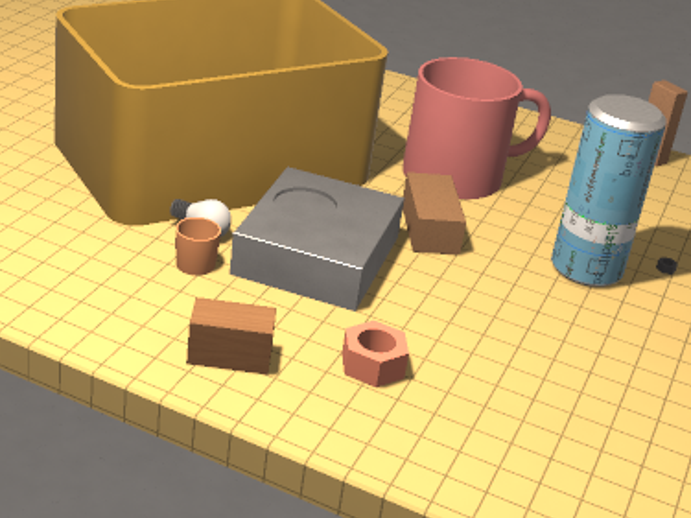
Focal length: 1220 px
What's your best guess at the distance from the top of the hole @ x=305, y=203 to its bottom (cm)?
0.3
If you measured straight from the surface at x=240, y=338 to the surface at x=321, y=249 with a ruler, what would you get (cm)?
11.0
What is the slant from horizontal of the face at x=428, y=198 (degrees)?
0
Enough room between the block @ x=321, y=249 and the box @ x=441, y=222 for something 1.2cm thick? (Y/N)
N
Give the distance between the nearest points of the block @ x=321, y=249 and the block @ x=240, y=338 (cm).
6.6
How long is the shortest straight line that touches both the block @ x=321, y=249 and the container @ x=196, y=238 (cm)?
1.0
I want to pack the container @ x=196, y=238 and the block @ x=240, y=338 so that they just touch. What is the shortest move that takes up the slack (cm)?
7.1
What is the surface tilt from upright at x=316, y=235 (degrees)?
90
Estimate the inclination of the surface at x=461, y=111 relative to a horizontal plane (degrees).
90
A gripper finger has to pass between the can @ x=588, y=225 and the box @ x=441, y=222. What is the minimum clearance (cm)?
6.8
